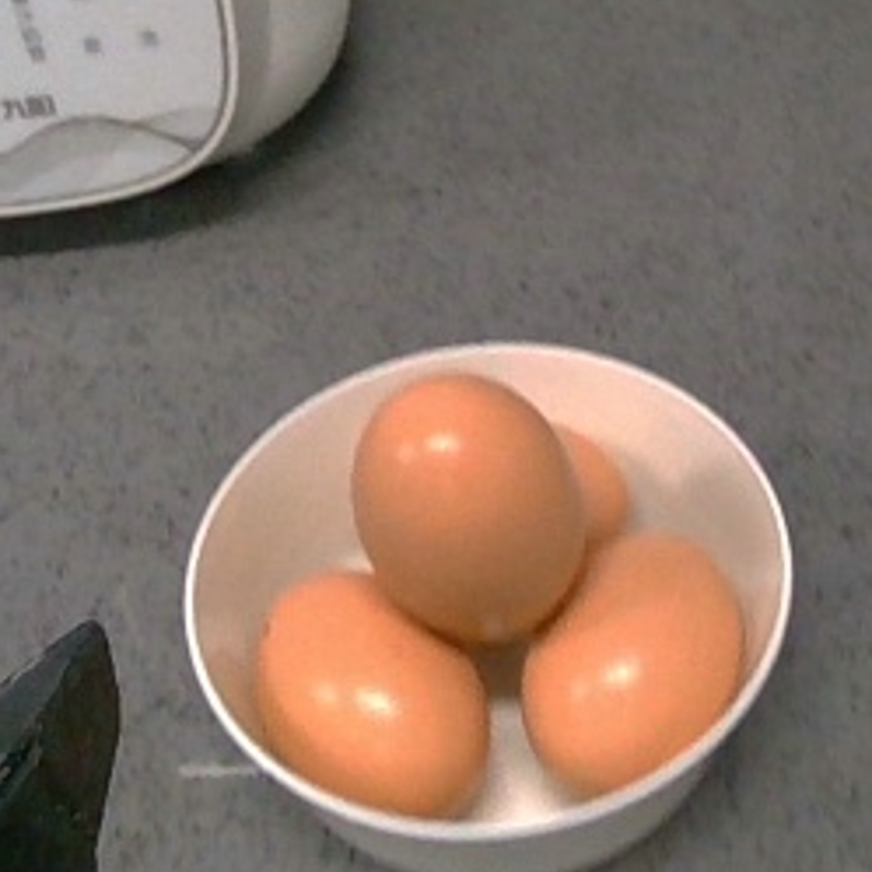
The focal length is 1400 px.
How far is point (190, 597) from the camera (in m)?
0.272
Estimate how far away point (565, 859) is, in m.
0.256
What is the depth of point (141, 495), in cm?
35.2
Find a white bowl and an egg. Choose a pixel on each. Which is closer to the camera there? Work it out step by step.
White bowl: pixel (274, 527), depth ≈ 29.7 cm
Egg: pixel (376, 709), depth ≈ 25.8 cm
Depths: 25.8 < 29.7
Closer: egg
